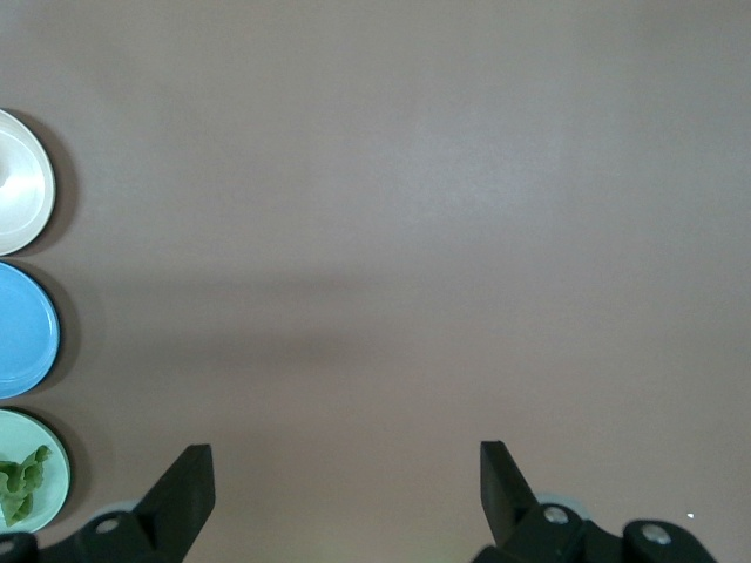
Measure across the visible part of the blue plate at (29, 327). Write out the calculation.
True size ≈ 15.5 cm
Opposite edges: (29, 278), (29, 388)
Size in the image = 388 - 278 = 110 px
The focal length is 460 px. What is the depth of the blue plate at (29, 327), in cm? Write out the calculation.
Depth = focal length * true size / size in the image = 460 * 15.5 / 110 = 64.8 cm
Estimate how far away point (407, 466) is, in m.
0.662
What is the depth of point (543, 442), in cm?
65.5
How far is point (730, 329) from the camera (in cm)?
62.8
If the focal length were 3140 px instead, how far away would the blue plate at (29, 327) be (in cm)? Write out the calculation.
Depth = focal length * true size / size in the image = 3140 * 15.5 / 110 = 442.5 cm
